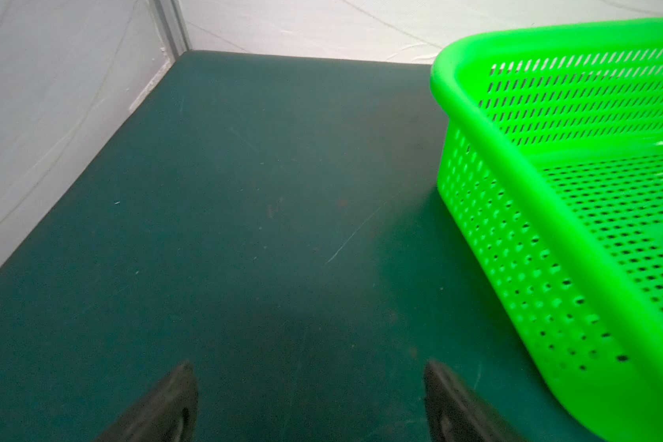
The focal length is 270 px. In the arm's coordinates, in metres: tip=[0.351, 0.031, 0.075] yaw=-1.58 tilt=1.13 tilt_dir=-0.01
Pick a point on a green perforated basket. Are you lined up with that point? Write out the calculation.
Green perforated basket: at (567, 179)
Where the gripper would land, going straight down: (312, 402)
Error right in the picture ≈ 0.226 m
Error up in the picture ≈ 0.155 m
Picture right, in the arm's axes = (cos(yaw), sin(yaw)) = (cos(-1.58), sin(-1.58)) = (-0.009, -1.000)
Picture up, in the arm's axes = (-sin(yaw), cos(yaw)) = (1.000, -0.009)
Move = error right × picture right + error up × picture up = 0.226 × (-0.009, -1.000) + 0.155 × (1.000, -0.009) = (0.153, -0.227) m
New position = tip + move = (0.351, 0.031) + (0.153, -0.227) = (0.504, -0.196) m
Distance to move = √(0.153² + (-0.227)²) = 0.274 m
Lined up (within 0.02 m)? 0.274 ≥ 0.02, so no
